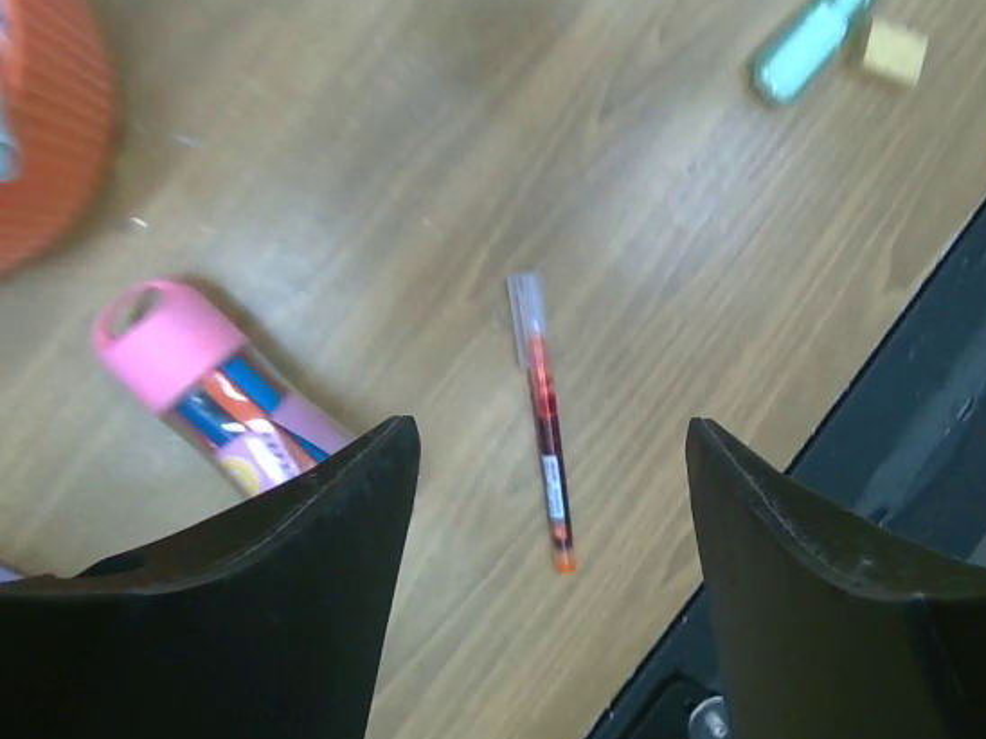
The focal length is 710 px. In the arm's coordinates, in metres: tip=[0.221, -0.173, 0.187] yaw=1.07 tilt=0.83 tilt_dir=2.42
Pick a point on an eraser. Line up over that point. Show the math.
Eraser: pixel (893, 47)
Spot straight below the gripper: (475, 359)
Gap right in the image ≈ 0.199 m
Gap up in the image ≈ 0.147 m
Image right, in the arm's axes = (cos(yaw), sin(yaw)) = (cos(1.07), sin(1.07)) = (0.480, 0.877)
Image up, in the arm's axes = (-sin(yaw), cos(yaw)) = (-0.877, 0.480)
Move = gap right × image right + gap up × image up = 0.199 × (0.480, 0.877) + 0.147 × (-0.877, 0.480) = (-0.033, 0.245) m
New position = tip + move = (0.221, -0.173) + (-0.033, 0.245) = (0.188, 0.072) m
Distance to move = √((-0.033)² + 0.245²) = 0.247 m
Lined up before the move (within 0.02 m)? 0.247 ≥ 0.02, so no
